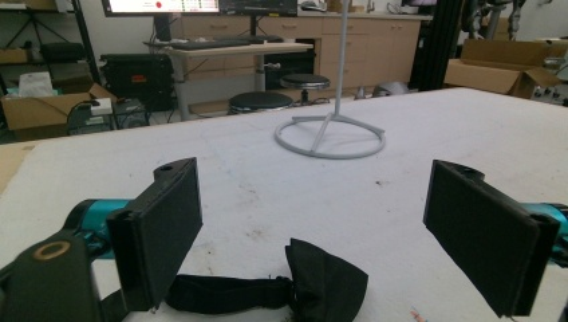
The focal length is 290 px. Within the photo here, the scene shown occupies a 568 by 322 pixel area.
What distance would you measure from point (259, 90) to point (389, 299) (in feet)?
6.377

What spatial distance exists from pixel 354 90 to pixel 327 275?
304.9 cm

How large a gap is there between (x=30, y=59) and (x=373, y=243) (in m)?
2.828

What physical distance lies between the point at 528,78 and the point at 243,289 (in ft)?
7.059

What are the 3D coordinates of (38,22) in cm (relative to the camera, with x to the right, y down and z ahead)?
(-198.9, -112.2, 233.6)

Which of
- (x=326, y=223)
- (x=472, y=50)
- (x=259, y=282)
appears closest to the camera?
(x=259, y=282)

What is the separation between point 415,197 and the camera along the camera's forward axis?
244 millimetres

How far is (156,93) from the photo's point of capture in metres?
2.530

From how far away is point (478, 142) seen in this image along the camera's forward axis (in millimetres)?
357

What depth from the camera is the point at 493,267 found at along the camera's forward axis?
0.070 meters

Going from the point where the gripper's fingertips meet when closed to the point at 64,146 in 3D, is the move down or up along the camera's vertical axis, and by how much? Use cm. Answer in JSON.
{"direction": "up", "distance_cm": 2.4}

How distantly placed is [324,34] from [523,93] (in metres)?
1.553

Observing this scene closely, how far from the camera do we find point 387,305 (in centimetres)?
15.1

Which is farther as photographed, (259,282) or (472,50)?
(472,50)

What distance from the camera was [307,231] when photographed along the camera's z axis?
204 millimetres

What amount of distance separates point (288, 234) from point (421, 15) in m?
3.502

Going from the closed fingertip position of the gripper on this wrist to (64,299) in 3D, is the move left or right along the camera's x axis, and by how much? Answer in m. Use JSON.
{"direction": "left", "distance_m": 0.045}

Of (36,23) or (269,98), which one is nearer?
(269,98)

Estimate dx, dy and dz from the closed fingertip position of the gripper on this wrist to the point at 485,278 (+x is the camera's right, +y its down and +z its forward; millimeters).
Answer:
(42, 22, -40)

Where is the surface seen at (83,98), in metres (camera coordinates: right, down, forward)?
(-1.377, -0.429, 1.981)

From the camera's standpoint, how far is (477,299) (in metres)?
0.155

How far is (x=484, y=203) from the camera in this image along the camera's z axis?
74 millimetres

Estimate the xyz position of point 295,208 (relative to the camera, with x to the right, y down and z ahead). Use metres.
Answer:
(0.009, 0.037, 0.229)

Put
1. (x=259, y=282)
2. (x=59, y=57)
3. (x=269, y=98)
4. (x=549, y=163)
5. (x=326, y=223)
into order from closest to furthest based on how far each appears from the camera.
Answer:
(x=259, y=282) → (x=326, y=223) → (x=549, y=163) → (x=269, y=98) → (x=59, y=57)

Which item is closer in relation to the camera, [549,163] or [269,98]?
[549,163]

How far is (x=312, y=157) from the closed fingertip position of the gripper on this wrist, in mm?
202

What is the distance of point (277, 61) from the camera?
2.376 m
